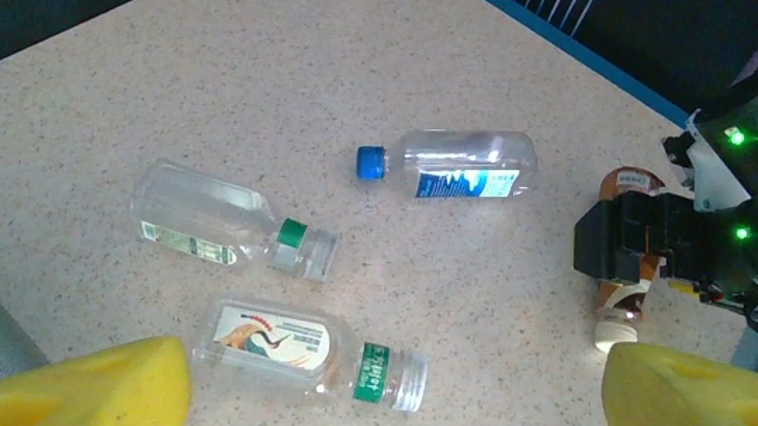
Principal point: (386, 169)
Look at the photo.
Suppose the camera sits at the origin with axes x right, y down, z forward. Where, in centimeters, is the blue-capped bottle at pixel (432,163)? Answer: (4.1, -0.5, 48.7)
